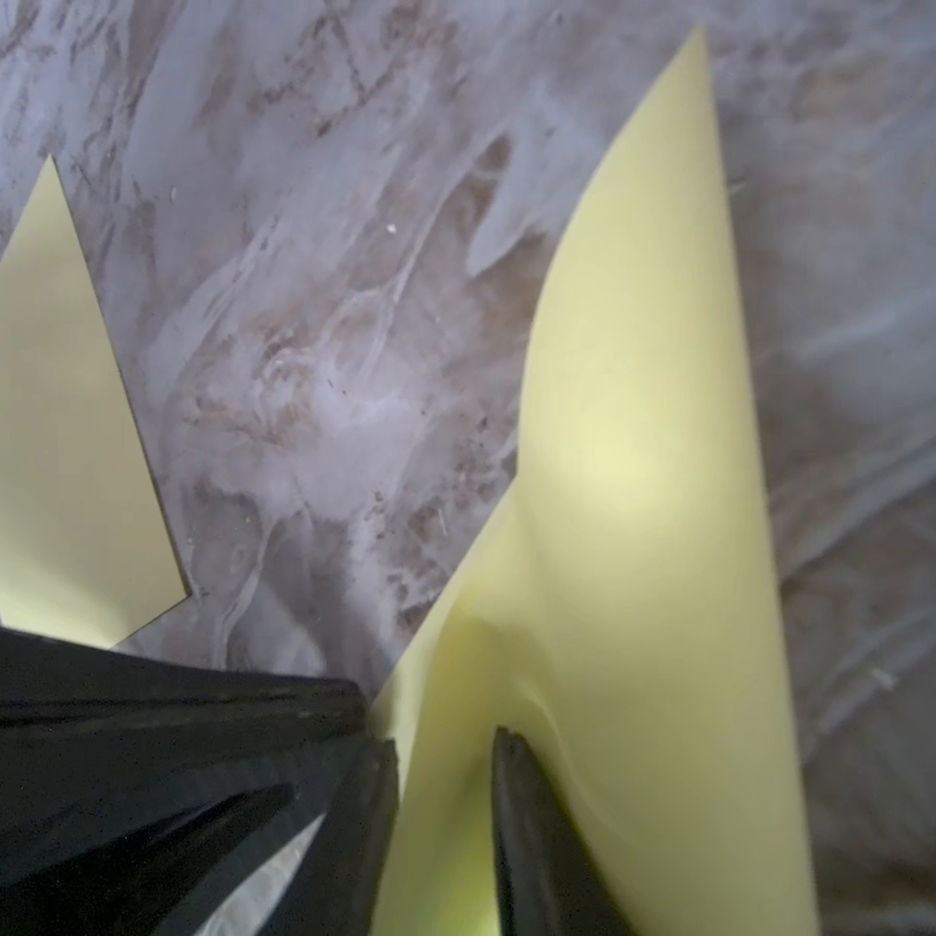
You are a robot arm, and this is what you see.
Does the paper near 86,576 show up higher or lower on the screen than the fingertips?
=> higher
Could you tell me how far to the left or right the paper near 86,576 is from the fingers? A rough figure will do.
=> 0.13 m to the left
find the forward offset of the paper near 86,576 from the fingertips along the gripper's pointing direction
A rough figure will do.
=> 0.08 m
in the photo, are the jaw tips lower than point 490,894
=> no
